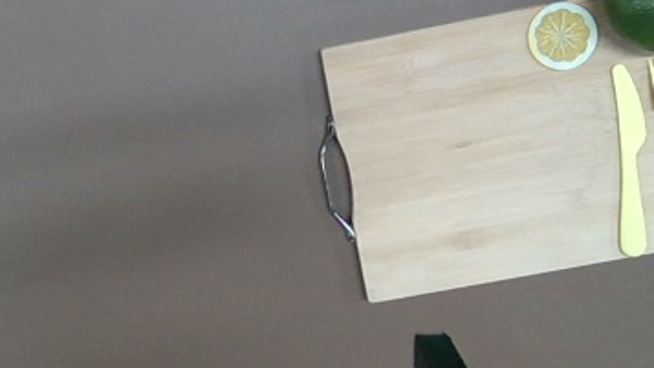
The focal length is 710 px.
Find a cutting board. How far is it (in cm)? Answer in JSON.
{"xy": [480, 151], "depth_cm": 62.2}
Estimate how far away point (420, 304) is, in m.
0.650
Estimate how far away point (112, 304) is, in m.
0.662
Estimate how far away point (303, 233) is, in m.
0.646
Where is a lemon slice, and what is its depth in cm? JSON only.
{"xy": [563, 32], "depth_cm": 60.4}
